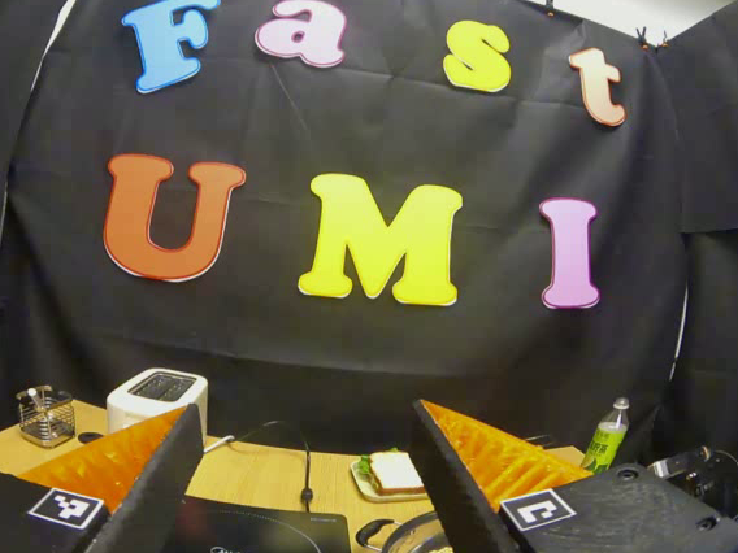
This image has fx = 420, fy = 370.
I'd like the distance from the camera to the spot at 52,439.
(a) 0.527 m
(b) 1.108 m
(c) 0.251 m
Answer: (a)
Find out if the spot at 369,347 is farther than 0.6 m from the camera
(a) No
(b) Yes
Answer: (b)
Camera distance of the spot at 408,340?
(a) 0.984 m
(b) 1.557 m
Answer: (a)
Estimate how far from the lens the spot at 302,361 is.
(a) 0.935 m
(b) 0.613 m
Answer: (a)
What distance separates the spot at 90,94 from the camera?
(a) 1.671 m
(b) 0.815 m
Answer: (b)
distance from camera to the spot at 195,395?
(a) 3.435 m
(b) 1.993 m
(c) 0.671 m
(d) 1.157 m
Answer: (c)
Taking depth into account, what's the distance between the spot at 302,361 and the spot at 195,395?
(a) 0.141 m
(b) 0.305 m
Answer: (b)
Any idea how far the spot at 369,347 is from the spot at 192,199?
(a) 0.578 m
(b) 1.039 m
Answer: (a)
